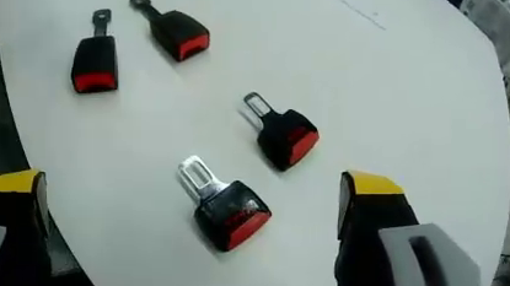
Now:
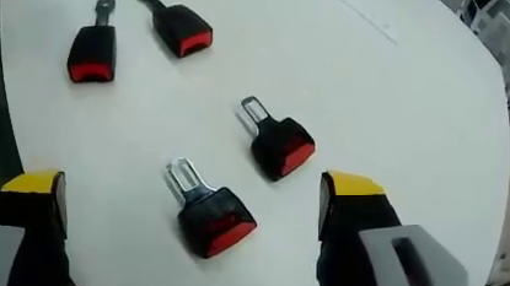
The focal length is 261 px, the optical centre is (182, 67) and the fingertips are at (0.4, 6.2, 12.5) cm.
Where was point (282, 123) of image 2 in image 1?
[284, 115]
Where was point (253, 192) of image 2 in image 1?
[263, 183]
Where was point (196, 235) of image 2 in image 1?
[214, 229]
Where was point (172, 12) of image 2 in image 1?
[168, 19]
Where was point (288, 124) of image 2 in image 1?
[291, 116]
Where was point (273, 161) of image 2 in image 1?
[280, 151]
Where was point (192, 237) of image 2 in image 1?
[210, 232]
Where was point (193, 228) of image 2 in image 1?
[211, 223]
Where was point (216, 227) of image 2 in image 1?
[233, 220]
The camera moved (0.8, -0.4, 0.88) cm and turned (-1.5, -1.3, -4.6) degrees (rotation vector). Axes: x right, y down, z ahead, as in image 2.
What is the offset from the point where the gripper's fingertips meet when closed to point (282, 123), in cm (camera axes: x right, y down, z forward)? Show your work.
Match in image 1: (284, 115)
Lens distortion: small
With the camera's turn undone = (284, 115) rotated by (1.5, 1.3, 4.6) degrees = (286, 117)
Shift in y = 117 - 123 = -6 px, too small to triangulate
Depth by eye ≈ 24.5 cm
Right of the camera ≈ 10.0 cm
Down from the camera ≈ 5.6 cm
From the fingertips = (right, down, depth) - fingertips = (10.0, 5.6, 24.5) - (0.4, 6.2, 12.5) = (9.6, -0.6, 12.0) cm
If I closed now, would that point be between the fingertips? no
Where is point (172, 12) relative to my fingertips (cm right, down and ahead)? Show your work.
Match in image 1: (168, 19)
Lens distortion: small
With the camera's turn undone = (168, 19) rotated by (1.5, 1.3, 4.6) degrees = (178, 11)
Shift in x = 178 - 172 = 6 px, too small to triangulate
Depth by eye ≈ 33.4 cm
Right of the camera ≈ -1.3 cm
Down from the camera ≈ -7.2 cm
From the fingertips = (right, down, depth) - fingertips = (-1.3, -7.2, 33.4) - (0.4, 6.2, 12.5) = (-1.7, -13.4, 20.9) cm
If I closed now, would that point be between the fingertips? no
